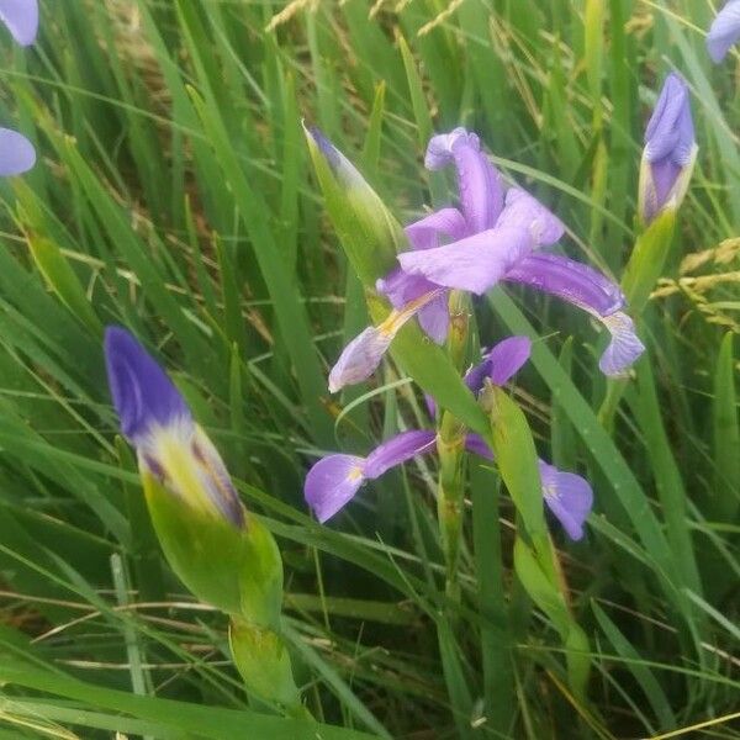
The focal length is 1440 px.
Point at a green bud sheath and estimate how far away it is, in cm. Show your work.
Location: (218, 556)
Edges: (142, 479), (279, 609)
Apparent size = √((279 - 142)² + (609 - 479)²) = 189 px
True size ≈ 4.2 cm
Distance from the camera = focal length · true size / apparent size = 1440 · 4.2 / 189 = 32.0 cm
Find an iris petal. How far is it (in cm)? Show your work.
Location: (470, 259)
Edges: (405, 270), (533, 246)
Apparent size = √((533 - 405)² + (270 - 246)²) = 130 px
True size ≈ 2.9 cm
Distance from the camera = focal length · true size / apparent size = 1440 · 2.9 / 130 = 32.1 cm
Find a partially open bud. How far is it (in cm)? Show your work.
Location: (667, 151)
Edges: (648, 223), (678, 75)
Apparent size = √((678 - 648)² + (223 - 75)²) = 151 px
True size ≈ 4.0 cm
Distance from the camera = focal length · true size / apparent size = 1440 · 4.0 / 151 = 38.1 cm
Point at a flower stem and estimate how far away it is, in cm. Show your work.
Location: (452, 454)
Edges: (449, 595), (459, 291)
Apparent size = √((459 - 449)² + (595 - 291)²) = 304 px
True size ≈ 8.3 cm
Distance from the camera = focal length · true size / apparent size = 1440 · 8.3 / 304 = 39.3 cm
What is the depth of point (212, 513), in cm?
31.2
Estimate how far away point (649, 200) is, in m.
0.386
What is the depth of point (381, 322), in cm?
34.2
